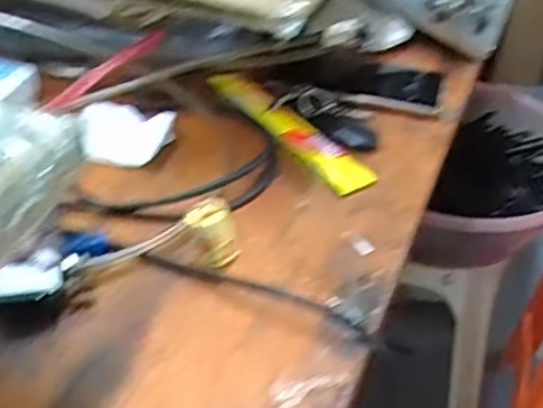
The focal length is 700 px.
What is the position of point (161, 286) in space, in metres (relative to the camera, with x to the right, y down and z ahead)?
(-0.071, 0.053, 0.450)

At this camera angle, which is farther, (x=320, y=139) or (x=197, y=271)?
(x=320, y=139)

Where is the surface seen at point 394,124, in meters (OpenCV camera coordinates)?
(0.109, -0.070, 0.613)

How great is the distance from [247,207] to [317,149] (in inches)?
3.37

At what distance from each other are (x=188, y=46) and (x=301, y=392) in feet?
1.180

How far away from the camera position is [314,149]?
1.864 feet

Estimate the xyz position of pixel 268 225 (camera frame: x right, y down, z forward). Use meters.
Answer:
(-0.002, 0.016, 0.499)

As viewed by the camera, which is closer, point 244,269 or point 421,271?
point 244,269

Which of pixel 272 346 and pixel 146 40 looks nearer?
pixel 272 346

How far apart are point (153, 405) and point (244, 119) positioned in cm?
28.2

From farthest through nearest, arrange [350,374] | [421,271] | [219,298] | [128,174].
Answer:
[421,271]
[128,174]
[219,298]
[350,374]

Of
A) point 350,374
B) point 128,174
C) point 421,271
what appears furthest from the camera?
point 421,271

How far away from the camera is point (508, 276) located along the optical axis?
1488 millimetres

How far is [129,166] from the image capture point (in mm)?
548

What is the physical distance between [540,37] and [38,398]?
2.011 meters

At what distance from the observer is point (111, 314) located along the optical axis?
0.430 m

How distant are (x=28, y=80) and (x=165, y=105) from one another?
12.7cm

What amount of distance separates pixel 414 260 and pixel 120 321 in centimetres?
57.2

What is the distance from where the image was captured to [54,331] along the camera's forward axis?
42.1 centimetres

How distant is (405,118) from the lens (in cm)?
62.3

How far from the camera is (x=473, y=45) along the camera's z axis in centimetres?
72.1

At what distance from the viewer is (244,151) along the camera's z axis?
563 mm

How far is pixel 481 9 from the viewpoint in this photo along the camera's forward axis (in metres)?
0.706
